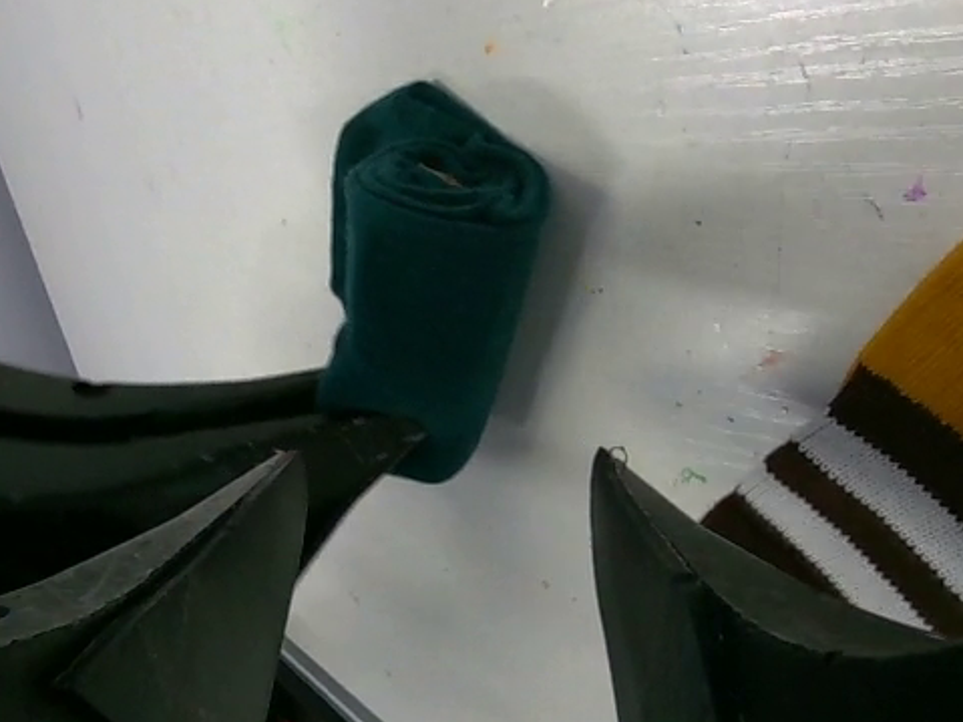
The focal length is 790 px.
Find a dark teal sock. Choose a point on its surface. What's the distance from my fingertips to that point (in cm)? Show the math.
Where the fingertips would meet: at (444, 476), depth ≈ 14.9 cm
Dark teal sock: at (441, 206), depth ≈ 16.9 cm
Ahead = object depth - fingertip depth = 16.9 - 14.9 = 2.0 cm
Right of the fingertips ≈ -0.1 cm
Down from the fingertips ≈ -5.5 cm
Straight-line distance = sqrt(ahead^2 + right^2 + down^2) = sqrt(2.0^2 + (-0.1)^2 + (-5.5)^2) = 5.9 cm
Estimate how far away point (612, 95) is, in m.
0.159
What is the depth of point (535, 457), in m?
0.224
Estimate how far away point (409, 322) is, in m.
0.183
